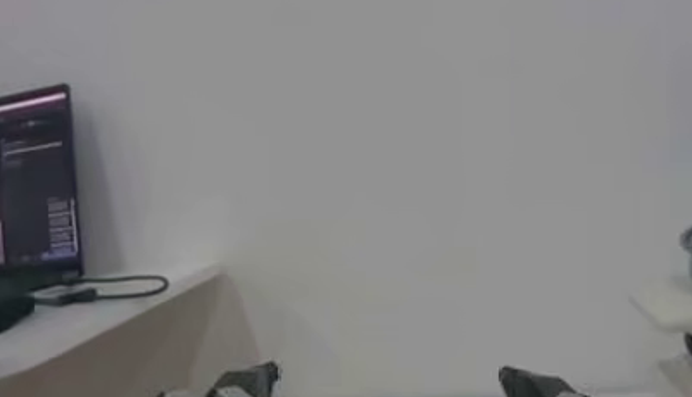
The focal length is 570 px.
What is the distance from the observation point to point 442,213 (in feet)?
2.21

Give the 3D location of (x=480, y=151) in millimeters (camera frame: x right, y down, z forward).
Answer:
(157, -54, 658)

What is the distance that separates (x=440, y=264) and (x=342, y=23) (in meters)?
0.31

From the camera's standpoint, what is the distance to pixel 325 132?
71.0 centimetres

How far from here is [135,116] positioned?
0.78 m

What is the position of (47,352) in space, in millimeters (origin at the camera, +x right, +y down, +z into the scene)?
(-240, 124, 456)

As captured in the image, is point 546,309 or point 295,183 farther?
point 295,183

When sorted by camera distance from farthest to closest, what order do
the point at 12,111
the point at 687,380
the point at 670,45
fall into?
the point at 12,111, the point at 670,45, the point at 687,380

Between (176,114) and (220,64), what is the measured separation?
8.9 centimetres

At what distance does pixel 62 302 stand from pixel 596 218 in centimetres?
58.2

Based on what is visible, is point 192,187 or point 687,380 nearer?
point 687,380

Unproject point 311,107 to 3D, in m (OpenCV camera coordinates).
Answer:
(-0.042, -0.111, 0.714)

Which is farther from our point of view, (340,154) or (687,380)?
(340,154)

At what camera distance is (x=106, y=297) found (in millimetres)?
587

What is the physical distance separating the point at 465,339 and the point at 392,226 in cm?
16.1

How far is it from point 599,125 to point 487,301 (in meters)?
0.23

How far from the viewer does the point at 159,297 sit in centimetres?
58.7

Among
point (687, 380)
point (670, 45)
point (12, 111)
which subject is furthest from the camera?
point (12, 111)

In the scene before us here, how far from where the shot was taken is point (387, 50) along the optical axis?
68.5 centimetres

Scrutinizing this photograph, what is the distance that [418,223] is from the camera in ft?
2.24

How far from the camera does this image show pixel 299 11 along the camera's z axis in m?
0.71

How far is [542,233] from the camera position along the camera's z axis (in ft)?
2.10

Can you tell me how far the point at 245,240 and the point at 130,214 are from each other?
0.18 metres
